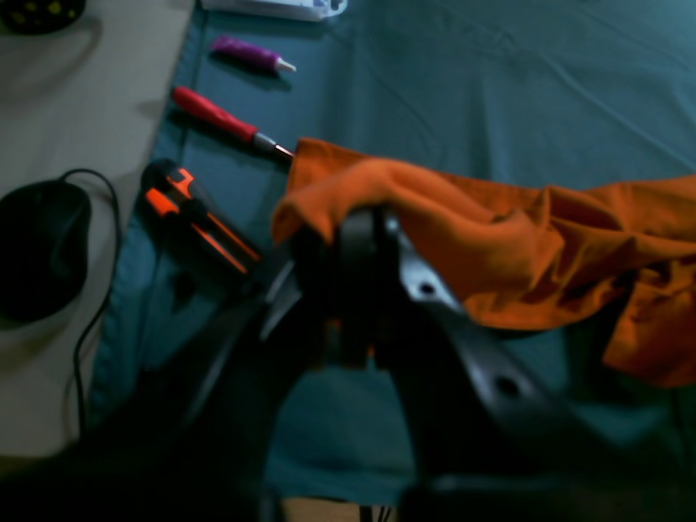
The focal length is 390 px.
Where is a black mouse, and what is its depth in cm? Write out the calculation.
Position in the image: (35, 230)
Opposite edges: (29, 320), (38, 183)
Apparent size = sqrt((38 - 29)^2 + (320 - 183)^2) = 137 px
Real size: about 10.1 cm
Distance = focal length * real size / apparent size = 390 * 10.1 / 137 = 28.8 cm
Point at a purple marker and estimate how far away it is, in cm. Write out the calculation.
Position in the image: (241, 49)
Opposite edges: (214, 41), (295, 69)
Apparent size = sqrt((295 - 214)^2 + (69 - 41)^2) = 86 px
Real size: about 8.4 cm
Distance = focal length * real size / apparent size = 390 * 8.4 / 86 = 38.1 cm
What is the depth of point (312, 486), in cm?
25.4
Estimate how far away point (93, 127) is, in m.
0.348
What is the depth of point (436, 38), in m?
0.422
